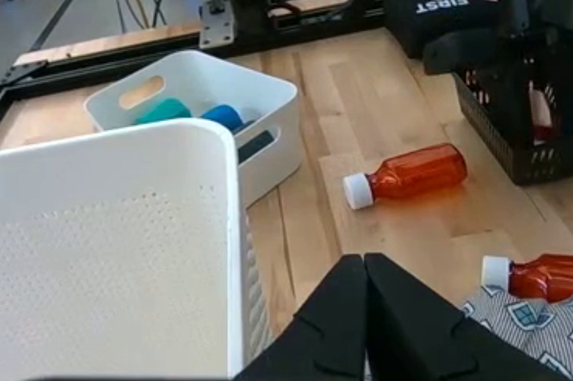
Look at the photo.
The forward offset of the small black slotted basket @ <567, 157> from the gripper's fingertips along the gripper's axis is 309 mm.
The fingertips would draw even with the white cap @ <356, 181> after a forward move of 312 mm.
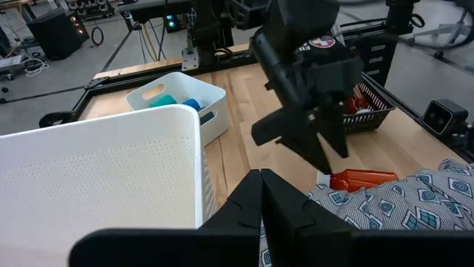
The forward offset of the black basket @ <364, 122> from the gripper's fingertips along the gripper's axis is 315 mm.
